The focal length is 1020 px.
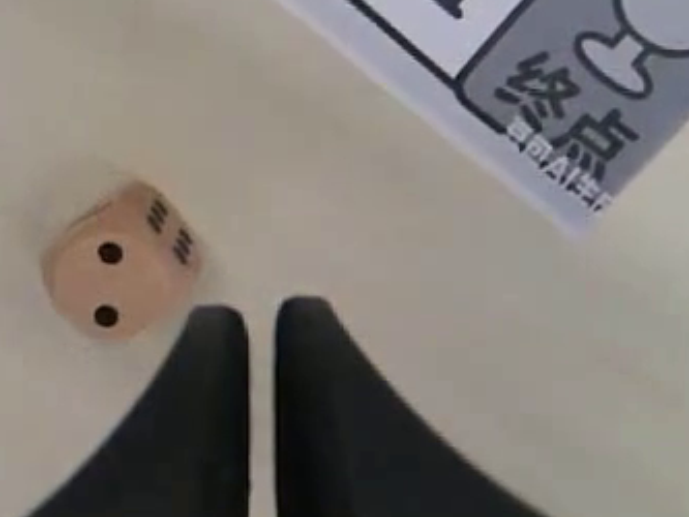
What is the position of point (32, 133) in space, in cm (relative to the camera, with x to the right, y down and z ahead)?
(-7.7, -3.1, 24.5)

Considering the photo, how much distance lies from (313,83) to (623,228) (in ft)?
0.275

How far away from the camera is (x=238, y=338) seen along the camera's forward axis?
10.4 centimetres

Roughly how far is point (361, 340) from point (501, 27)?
0.284 feet

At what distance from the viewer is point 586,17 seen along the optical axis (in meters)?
0.243

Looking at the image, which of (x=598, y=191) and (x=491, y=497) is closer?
(x=491, y=497)

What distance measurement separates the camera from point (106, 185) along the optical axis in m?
0.250

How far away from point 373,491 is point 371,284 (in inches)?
7.34

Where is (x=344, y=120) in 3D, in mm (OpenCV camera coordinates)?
(0, -33, 248)

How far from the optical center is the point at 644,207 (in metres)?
0.260

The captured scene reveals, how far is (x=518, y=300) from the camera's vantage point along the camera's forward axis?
267mm

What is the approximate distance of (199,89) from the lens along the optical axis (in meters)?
0.243

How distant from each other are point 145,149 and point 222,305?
0.045 meters

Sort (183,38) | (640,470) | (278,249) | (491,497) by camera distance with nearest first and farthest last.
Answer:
(491,497) < (183,38) < (278,249) < (640,470)

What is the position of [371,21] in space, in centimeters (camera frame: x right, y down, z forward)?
(0.7, -5.6, 24.0)

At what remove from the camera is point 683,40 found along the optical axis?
0.807ft

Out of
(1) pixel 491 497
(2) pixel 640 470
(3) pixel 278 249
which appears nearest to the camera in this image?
(1) pixel 491 497

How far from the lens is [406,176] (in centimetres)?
25.4

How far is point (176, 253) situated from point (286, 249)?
32mm

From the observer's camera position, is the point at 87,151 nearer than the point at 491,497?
No

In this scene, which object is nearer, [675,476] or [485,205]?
[485,205]

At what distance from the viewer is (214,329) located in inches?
4.23

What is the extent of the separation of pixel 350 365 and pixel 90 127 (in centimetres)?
16.4
